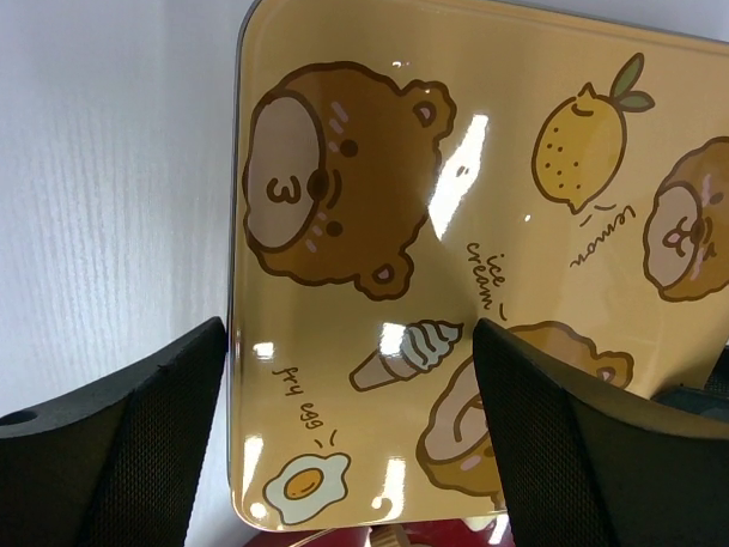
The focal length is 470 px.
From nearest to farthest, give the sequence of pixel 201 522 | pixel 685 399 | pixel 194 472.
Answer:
pixel 194 472 < pixel 685 399 < pixel 201 522

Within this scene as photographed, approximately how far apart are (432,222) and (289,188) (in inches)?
1.65

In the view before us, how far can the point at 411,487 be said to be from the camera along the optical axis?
0.570ft

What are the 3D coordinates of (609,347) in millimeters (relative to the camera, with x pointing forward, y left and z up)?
(166, -87, -26)

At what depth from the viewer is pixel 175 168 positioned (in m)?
0.167

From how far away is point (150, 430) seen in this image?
0.089 m

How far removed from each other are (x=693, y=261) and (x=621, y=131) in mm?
58

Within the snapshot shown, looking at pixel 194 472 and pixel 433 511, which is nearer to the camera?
pixel 194 472

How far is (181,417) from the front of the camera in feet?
0.343

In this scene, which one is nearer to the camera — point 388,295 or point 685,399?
point 388,295

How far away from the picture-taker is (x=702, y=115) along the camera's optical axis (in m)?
0.140

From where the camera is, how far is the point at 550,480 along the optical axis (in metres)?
0.088

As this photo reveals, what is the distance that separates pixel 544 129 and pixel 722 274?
91 millimetres

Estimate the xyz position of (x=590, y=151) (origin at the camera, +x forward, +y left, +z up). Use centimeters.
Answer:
(13.6, -6.6, 3.5)

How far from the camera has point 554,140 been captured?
133mm

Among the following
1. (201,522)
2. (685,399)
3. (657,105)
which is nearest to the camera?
(657,105)

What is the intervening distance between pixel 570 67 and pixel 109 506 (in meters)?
0.144

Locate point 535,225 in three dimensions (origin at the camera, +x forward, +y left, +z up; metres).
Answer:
(0.141, -0.051, 0.014)

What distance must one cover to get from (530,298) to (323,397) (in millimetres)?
74

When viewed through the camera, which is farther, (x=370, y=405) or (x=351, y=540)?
(x=351, y=540)

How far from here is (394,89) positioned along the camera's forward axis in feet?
0.396

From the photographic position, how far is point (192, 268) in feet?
0.604

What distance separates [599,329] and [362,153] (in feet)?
0.336
